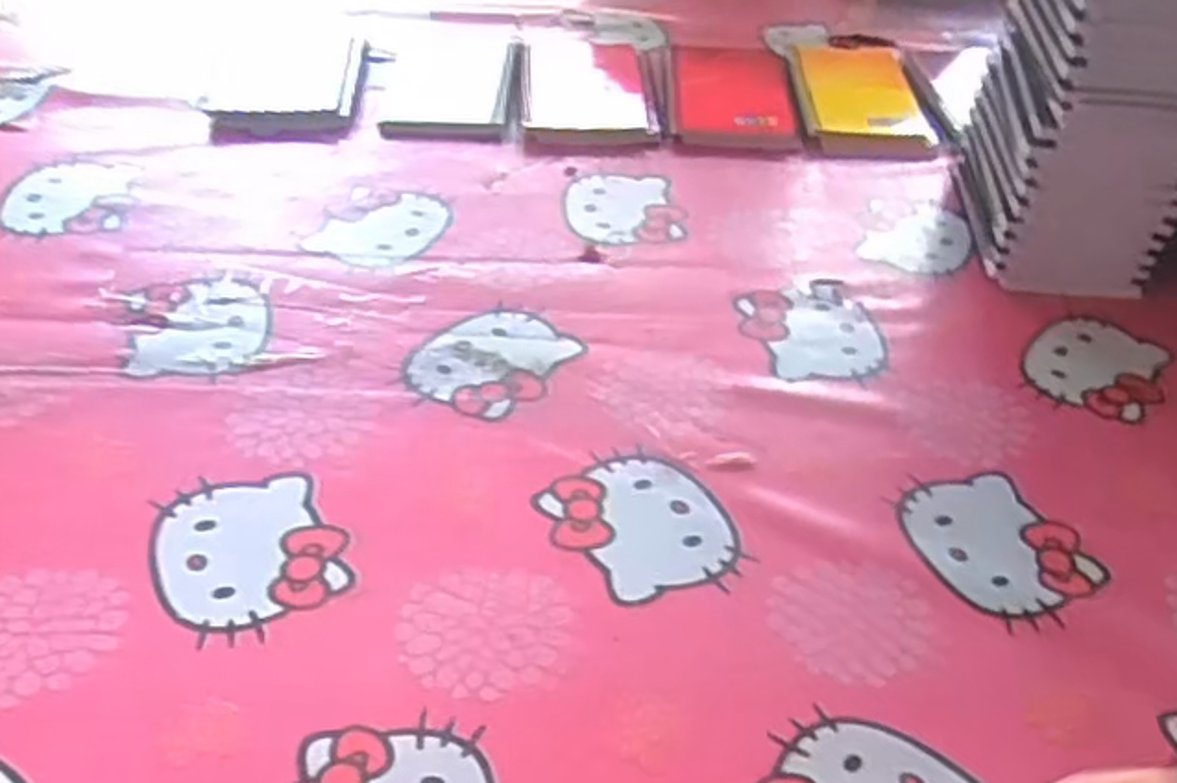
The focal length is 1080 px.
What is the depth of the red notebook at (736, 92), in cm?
76.1
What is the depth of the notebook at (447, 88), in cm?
75.9
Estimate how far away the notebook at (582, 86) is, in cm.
77.1
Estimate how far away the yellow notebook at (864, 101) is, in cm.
78.4
